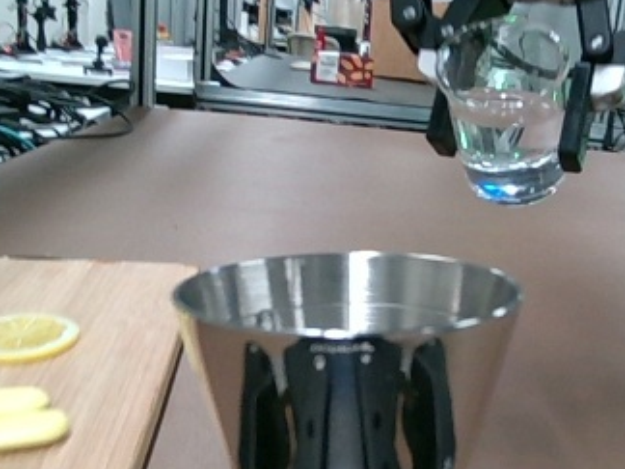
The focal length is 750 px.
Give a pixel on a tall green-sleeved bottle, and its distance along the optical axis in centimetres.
I don't see any tall green-sleeved bottle in this image.
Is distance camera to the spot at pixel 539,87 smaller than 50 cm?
yes
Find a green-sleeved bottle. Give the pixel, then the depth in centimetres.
I'd need a view that shows the green-sleeved bottle, and this one doesn't.
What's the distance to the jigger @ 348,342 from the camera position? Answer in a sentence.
The scene depth at the jigger @ 348,342 is 9.0 cm.
